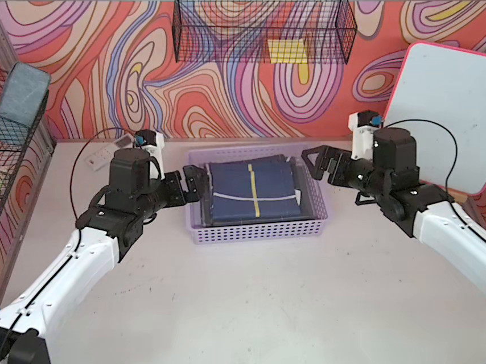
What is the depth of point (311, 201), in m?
1.07
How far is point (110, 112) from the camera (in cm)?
119.5
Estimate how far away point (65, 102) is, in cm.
115.8
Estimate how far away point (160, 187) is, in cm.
73.2
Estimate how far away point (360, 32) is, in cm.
101.6
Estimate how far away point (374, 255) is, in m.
1.00
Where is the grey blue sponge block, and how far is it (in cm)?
(25, 89), 82.2 cm
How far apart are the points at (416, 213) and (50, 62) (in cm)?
92.7
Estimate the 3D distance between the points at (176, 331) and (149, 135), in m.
0.43
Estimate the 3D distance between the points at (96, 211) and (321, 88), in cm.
75.0
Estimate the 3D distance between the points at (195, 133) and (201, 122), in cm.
5.1
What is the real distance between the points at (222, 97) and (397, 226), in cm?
65.3
